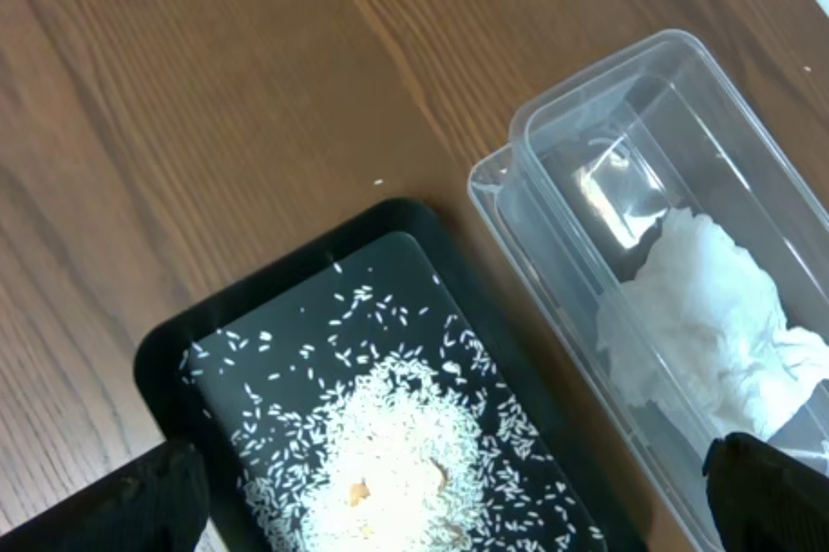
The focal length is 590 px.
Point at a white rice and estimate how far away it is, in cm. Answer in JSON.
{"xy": [397, 460], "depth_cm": 34.9}
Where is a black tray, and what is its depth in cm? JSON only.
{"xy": [238, 315], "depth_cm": 35.2}
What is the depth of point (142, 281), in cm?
35.2
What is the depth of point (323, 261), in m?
0.369
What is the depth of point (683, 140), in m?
0.379
